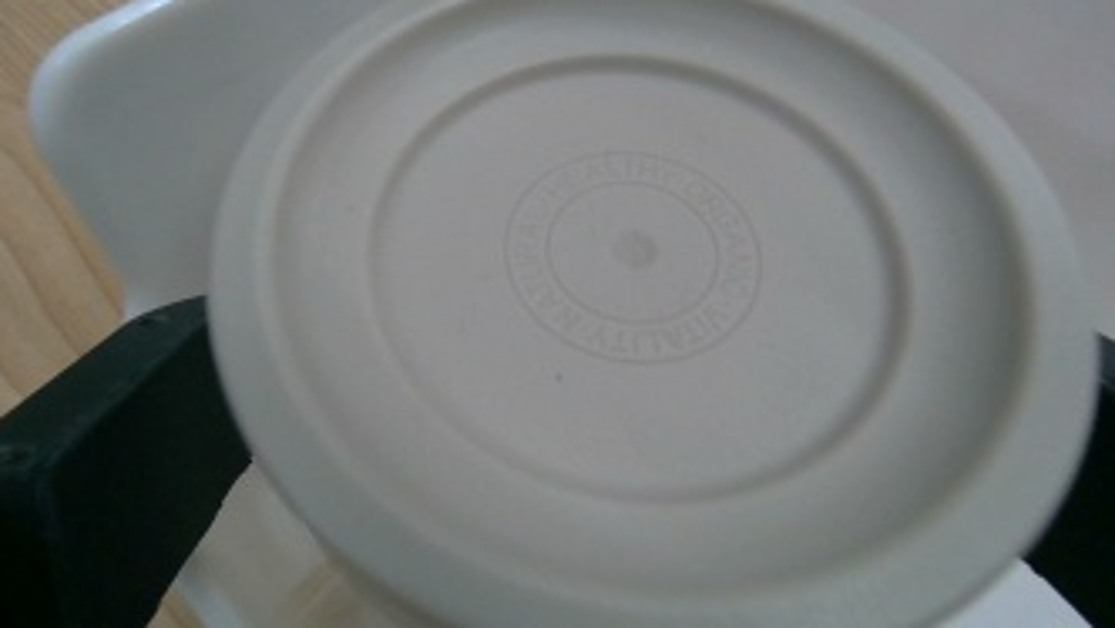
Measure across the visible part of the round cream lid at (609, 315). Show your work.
Physical size ≈ 7.4 cm
Opposite edges: (213, 315), (1086, 315)
Apparent size = 1086 − 213 = 873 px
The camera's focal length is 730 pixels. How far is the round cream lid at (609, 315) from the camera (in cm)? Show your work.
Depth = focal length × physical size / apparent size = 730 × 7.4 / 873 = 6.2 cm
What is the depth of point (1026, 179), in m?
0.07
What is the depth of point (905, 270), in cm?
6.9
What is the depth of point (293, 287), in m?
0.07
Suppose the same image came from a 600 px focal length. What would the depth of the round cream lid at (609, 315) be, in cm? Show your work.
Depth = focal length × physical size / apparent size = 600 × 7.4 / 873 = 5.1 cm
